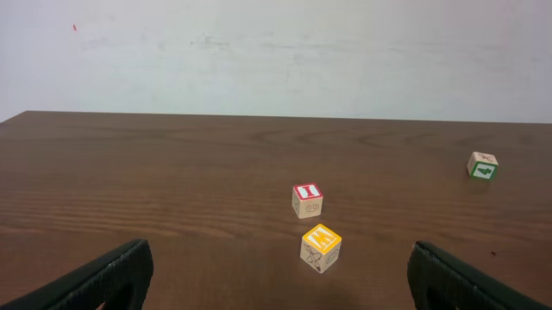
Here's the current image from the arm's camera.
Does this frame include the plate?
no
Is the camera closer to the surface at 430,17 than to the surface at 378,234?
no
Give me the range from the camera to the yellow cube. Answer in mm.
271 mm
